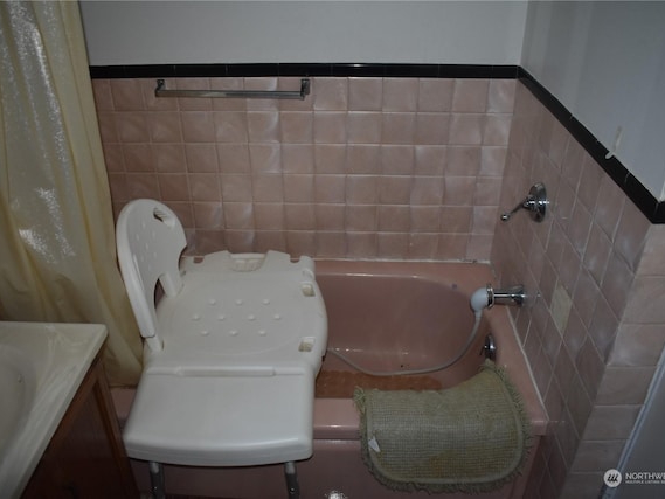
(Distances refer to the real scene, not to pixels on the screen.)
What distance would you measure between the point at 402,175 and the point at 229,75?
571 millimetres

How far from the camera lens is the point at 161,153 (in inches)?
65.9

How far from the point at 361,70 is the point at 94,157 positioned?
76 cm

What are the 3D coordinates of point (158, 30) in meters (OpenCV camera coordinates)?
(-0.46, -0.58, 1.49)

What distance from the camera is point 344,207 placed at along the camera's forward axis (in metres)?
1.75

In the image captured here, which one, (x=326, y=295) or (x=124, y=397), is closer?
(x=124, y=397)

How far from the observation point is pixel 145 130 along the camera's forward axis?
64.4 inches

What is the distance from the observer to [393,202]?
174 cm

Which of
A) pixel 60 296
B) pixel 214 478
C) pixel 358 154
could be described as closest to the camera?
pixel 60 296

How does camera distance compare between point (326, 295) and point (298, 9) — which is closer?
point (298, 9)

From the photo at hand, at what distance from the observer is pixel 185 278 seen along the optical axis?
1603 mm

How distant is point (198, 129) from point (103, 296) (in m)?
0.63

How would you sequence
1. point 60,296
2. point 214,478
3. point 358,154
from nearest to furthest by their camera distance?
1. point 60,296
2. point 214,478
3. point 358,154

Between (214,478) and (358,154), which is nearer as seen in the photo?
(214,478)

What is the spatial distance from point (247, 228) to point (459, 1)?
2.92 feet

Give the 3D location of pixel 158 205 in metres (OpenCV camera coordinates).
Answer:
(-0.46, -0.12, 1.48)

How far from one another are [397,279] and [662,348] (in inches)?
35.1

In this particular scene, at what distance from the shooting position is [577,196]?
1152mm

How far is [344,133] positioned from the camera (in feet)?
5.34

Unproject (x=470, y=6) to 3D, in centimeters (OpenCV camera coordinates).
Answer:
(35, -62, 145)

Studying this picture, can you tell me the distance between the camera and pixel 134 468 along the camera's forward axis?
1402mm

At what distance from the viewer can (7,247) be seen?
1.05m

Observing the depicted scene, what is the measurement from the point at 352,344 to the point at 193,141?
0.84 meters
